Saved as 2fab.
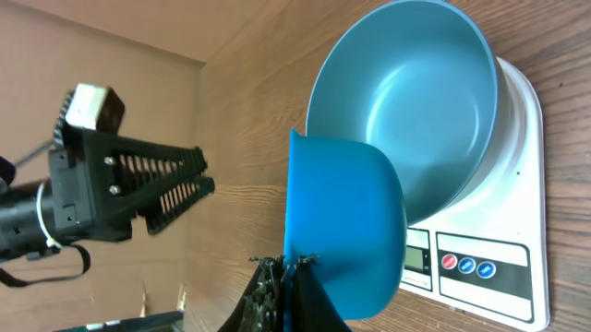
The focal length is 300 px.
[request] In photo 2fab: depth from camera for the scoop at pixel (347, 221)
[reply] ~10.2 cm
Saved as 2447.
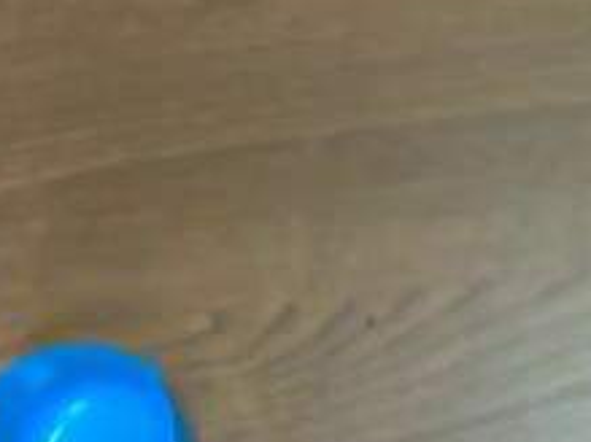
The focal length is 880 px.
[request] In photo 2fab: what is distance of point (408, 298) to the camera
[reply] ~29.8 cm
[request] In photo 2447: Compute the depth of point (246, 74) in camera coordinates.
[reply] ~48.2 cm
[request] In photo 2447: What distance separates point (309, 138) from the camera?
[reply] ~46.0 cm
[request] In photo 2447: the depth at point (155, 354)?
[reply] ~42.6 cm
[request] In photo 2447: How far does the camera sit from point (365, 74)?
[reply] ~46.9 cm
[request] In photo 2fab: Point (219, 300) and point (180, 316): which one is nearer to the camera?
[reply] point (219, 300)
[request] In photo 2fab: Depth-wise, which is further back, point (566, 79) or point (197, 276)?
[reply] point (197, 276)
